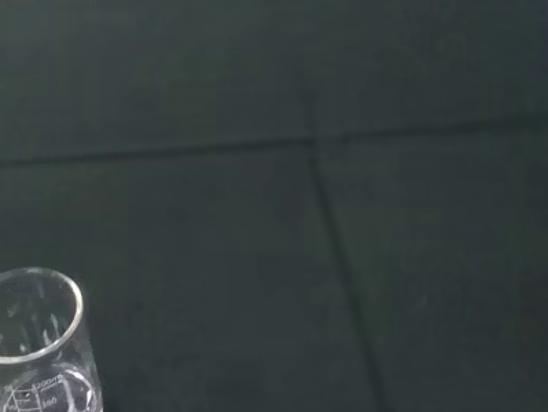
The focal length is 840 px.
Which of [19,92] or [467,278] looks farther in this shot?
[19,92]

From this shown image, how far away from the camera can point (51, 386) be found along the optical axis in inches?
17.75

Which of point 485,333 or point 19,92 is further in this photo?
point 19,92

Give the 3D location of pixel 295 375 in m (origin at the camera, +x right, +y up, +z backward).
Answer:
(0.014, -0.108, -0.529)

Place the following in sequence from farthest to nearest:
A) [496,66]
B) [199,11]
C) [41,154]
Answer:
[199,11], [496,66], [41,154]

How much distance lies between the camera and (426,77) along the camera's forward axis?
0.790m

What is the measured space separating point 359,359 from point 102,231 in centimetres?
22.2

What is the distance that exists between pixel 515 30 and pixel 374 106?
193 millimetres

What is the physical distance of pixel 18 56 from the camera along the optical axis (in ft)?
2.714

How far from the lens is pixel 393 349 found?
54.5cm

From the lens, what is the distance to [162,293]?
1.911 ft

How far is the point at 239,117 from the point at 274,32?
0.151 meters

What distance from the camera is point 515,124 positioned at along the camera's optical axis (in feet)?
2.403

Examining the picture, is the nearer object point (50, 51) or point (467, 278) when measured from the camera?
point (467, 278)

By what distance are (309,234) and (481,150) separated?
17.6 cm

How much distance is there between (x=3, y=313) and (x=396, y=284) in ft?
0.873

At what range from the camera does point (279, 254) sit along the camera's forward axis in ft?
2.008

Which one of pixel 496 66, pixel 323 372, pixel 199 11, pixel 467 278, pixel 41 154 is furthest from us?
pixel 199 11

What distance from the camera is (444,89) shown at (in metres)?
0.774

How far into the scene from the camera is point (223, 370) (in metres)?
0.532

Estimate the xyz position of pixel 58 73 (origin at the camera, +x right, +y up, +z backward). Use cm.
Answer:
(-20.8, 12.8, -80.4)

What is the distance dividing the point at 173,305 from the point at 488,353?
0.208 m

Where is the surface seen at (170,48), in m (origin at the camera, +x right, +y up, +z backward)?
(-0.103, 0.157, -0.837)
